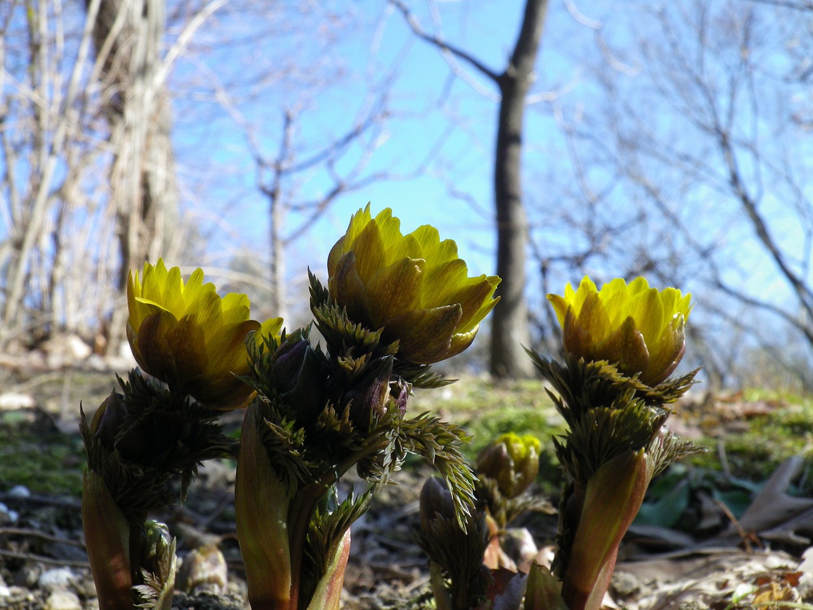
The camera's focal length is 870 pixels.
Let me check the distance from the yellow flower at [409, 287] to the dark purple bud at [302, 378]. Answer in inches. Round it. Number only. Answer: 1
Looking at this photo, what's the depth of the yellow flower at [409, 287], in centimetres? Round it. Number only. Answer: 18
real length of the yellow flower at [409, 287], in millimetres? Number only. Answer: 35
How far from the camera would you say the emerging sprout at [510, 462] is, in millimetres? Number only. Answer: 261
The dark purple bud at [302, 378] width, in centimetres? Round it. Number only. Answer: 1
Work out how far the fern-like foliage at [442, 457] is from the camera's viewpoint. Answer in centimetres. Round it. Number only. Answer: 18
